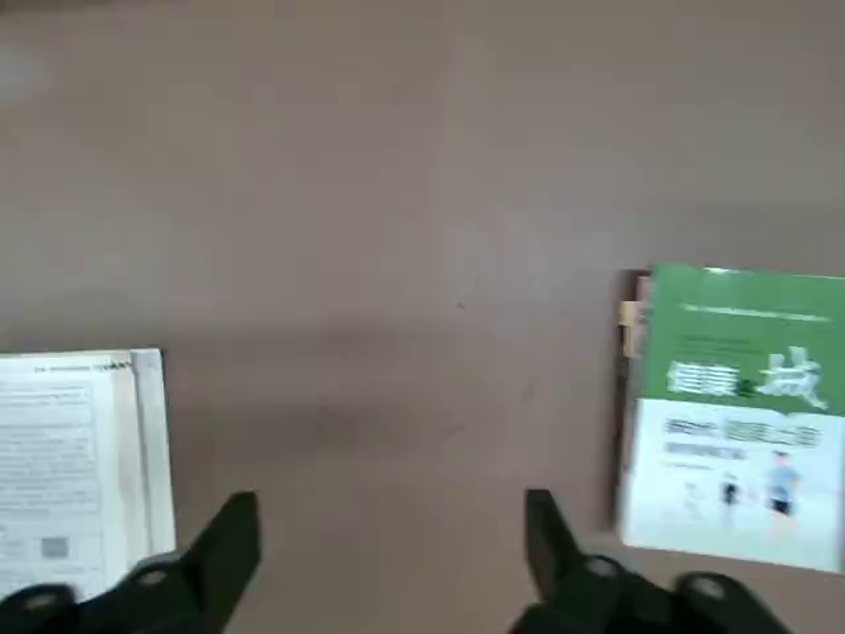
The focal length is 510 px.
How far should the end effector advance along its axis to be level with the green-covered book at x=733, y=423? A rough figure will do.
259 mm
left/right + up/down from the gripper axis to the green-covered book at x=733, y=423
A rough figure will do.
Right by 263 mm, down by 62 mm
